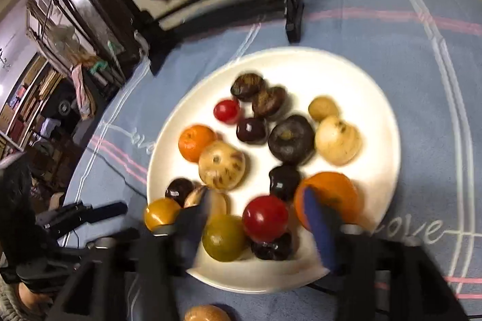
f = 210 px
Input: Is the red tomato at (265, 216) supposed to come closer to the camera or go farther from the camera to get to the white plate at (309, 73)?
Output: farther
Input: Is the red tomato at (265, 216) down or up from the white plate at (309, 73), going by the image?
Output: down
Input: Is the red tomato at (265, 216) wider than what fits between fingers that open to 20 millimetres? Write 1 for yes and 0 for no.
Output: 1
